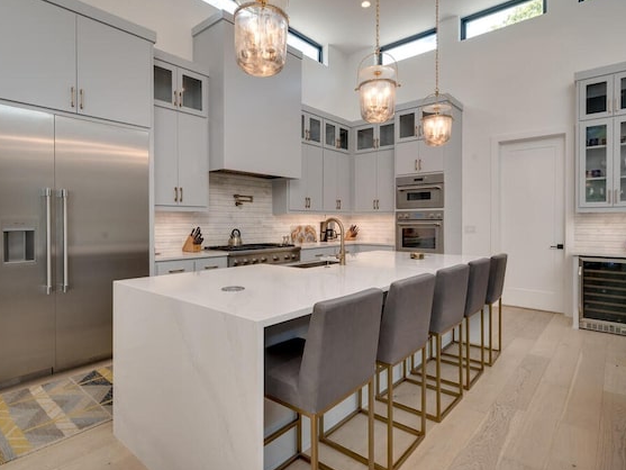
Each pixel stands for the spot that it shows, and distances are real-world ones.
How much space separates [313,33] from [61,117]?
14.6 feet

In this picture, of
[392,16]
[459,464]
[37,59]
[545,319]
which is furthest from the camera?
[392,16]

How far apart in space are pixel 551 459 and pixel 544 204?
12.5 feet

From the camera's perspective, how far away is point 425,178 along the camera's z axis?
5.25 meters

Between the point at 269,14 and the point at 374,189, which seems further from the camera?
the point at 374,189

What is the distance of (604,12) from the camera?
14.4 feet

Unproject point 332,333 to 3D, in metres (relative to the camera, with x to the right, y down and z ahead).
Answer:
(0.07, 0.36, 1.37)

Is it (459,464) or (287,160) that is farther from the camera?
(287,160)

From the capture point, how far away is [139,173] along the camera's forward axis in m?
3.21

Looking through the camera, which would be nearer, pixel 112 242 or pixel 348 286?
pixel 348 286

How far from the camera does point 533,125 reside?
4.88 meters

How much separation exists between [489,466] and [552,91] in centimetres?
467

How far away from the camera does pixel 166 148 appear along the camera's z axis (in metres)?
3.67

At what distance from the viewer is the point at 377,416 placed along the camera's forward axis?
2324 millimetres

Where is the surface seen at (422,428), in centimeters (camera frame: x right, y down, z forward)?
(62, 110, 213)

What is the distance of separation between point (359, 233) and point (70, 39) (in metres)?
4.84

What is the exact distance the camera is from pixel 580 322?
4.27m

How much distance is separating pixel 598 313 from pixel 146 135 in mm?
5104

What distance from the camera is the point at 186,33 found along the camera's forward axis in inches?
169

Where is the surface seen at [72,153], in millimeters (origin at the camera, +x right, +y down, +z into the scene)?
(-1867, -634, 2806)

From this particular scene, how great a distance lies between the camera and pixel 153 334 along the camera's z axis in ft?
5.68

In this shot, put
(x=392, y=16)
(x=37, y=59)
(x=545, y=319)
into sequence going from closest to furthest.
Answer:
(x=37, y=59) < (x=545, y=319) < (x=392, y=16)

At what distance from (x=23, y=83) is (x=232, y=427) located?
9.09 feet
